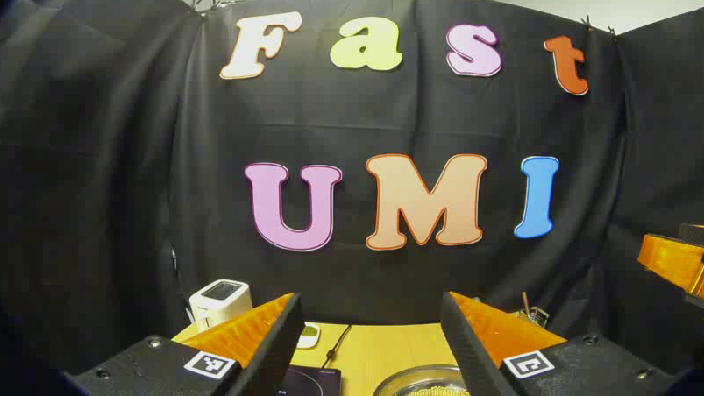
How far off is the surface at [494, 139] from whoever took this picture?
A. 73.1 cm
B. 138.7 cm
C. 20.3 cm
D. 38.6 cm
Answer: A
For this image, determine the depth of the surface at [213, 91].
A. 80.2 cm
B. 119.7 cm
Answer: A
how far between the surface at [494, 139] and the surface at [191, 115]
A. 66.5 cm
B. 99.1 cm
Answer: B
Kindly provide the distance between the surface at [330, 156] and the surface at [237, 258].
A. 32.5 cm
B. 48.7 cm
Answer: B
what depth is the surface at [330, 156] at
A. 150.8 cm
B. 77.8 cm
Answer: B
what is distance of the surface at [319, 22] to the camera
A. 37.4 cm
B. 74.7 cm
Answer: B
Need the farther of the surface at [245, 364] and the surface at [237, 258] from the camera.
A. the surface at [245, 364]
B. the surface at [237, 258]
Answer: B
